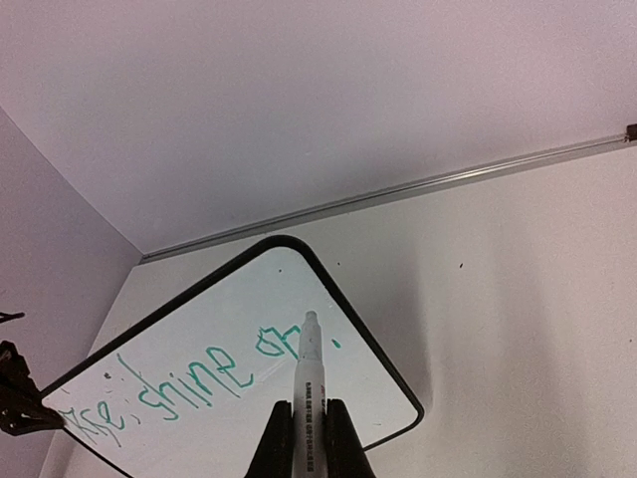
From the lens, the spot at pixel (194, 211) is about 71 cm away.
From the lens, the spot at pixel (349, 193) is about 59 cm away.
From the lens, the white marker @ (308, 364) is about 11 cm away.
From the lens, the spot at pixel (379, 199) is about 54 cm away.
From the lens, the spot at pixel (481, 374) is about 28 cm away.
